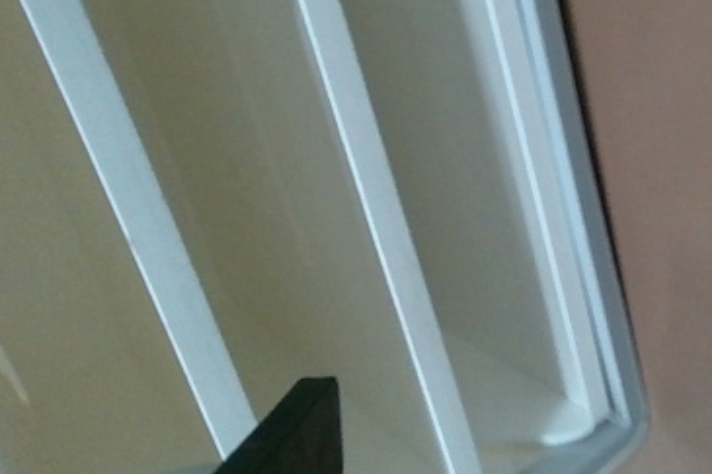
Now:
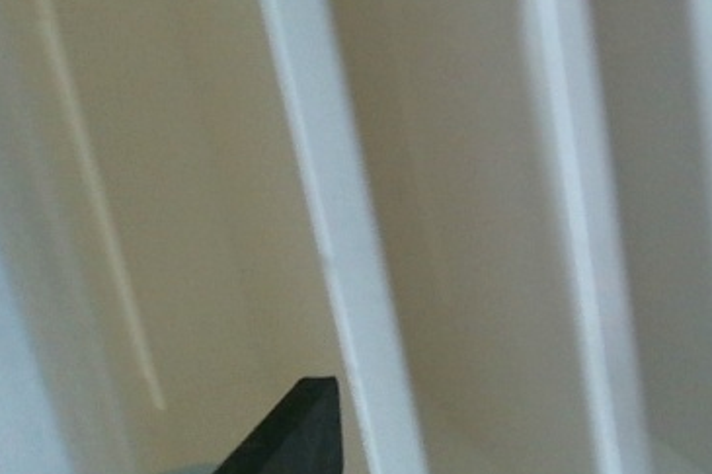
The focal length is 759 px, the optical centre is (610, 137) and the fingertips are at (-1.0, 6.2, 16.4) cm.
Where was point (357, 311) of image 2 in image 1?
[161, 280]
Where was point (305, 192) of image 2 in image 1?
[99, 187]
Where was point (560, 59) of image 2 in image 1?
[323, 50]
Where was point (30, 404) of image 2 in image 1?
out of view
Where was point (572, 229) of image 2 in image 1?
[357, 189]
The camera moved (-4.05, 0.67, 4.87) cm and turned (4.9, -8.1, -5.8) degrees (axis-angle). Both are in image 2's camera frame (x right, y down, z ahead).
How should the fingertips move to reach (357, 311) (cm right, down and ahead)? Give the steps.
Same point in image 1: (161, 280)
Lens distortion: small
Corrected for the turn = (161, 280) rotated by (-4.9, 8.1, 5.8) degrees = (275, 297)
Parallax in x = 275 - 357 = -82 px
Pixels from centre = 275 - 610 = -335 px
Depth = (focal length * move right - pixels from centre * move ahead) / parallax = (759 * (-4.05) - (-335) * 4.87) / (-82) = (-3073.95 - (-1631.45)) / (-82) = -1442.5 / (-82) = 17.6 cm
Right of the camera = (x - centre x) * depth / focal length = (357 - 610) * 17.6 / 759 = -5.9 cm
Down from the camera = (y - centre y) * depth / focal length = (311 - 137) * 17.6 / 759 = 4.0 cm
Offset = (right, down, depth) - fingertips = (-5.9, 4.0, 17.6) - (-1.0, 6.2, 16.4) = (-4.9, -2.2, 1.2) cm
Between the fingers? no
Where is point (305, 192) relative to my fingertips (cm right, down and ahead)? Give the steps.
Same point in image 1: (99, 187)
Lens distortion: small
Corrected for the turn = (99, 187) rotated by (-4.9, 8.1, 5.8) degrees = (234, 203)
Parallax in x = 234 - 305 = -71 px
Pixels from centre = 234 - 610 = -376 px
Depth = (focal length * move right - pixels from centre * move ahead) / parallax = (759 * (-4.05) - (-376) * 4.87) / (-71) = (-3073.95 - (-1831.12)) / (-71) = -1242.83 / (-71) = 17.5 cm
Right of the camera = (x - centre x) * depth / focal length = (305 - 610) * 17.5 / 759 = -7.0 cm
Down from the camera = (y - centre y) * depth / focal length = (192 - 137) * 17.5 / 759 = 1.3 cm
Offset = (right, down, depth) - fingertips = (-7.0, 1.3, 17.5) - (-1.0, 6.2, 16.4) = (-6.0, -4.9, 1.1) cm
Between the fingers? no
